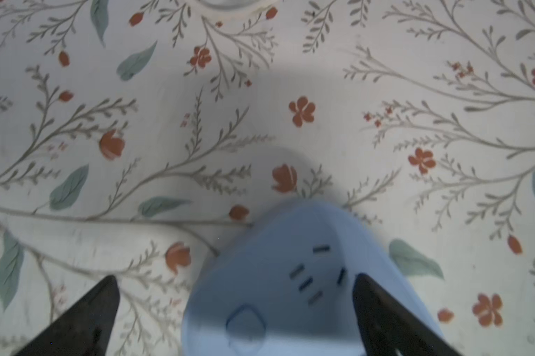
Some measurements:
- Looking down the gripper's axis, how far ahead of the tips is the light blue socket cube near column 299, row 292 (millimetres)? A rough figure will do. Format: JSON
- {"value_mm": 5}
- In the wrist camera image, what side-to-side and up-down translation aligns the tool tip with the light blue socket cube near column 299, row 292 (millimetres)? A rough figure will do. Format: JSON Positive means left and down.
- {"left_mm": -29, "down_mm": 9}
